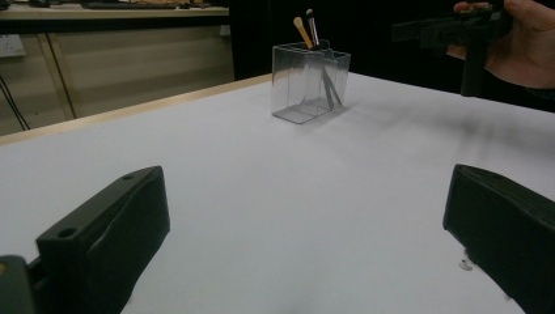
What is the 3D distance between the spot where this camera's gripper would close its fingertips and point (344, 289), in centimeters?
11.2

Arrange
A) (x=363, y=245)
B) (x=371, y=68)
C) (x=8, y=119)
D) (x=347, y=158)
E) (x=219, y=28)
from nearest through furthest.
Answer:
(x=363, y=245), (x=347, y=158), (x=371, y=68), (x=8, y=119), (x=219, y=28)

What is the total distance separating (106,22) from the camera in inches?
38.54

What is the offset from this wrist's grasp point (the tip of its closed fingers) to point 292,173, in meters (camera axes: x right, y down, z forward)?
(0.006, 0.009, 0.189)

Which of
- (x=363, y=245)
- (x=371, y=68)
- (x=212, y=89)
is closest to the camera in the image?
(x=363, y=245)

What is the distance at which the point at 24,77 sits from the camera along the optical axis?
1.14 m

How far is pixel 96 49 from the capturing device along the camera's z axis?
130.5 cm

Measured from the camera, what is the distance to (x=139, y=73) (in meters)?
1.50

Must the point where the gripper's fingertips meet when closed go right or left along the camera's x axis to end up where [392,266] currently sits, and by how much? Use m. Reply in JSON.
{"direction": "right", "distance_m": 0.073}

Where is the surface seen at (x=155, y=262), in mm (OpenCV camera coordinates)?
(-85, 73, 196)

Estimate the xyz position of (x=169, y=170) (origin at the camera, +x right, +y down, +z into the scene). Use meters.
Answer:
(-0.112, 0.014, 0.294)

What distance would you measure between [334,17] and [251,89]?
75.1cm

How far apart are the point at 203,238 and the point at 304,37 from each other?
343mm

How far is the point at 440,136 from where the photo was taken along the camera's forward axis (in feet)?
1.31

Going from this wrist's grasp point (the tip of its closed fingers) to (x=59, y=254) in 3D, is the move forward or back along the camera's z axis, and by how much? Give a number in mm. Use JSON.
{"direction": "back", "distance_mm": 63}

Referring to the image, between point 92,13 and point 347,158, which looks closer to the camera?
point 347,158

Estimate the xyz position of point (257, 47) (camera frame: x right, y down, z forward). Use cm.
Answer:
(-10.3, -54.7, 141.5)

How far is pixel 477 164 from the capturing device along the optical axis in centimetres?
33.9

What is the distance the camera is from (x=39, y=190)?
0.26 metres

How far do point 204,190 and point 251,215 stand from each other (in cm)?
5.6

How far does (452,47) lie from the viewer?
39.5cm

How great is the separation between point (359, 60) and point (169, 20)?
793 millimetres

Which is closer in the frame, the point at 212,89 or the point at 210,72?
the point at 212,89

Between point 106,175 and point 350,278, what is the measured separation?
0.803ft

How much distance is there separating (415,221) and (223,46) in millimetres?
1853

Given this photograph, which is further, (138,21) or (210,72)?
(210,72)

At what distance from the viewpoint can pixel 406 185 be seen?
11.56 inches
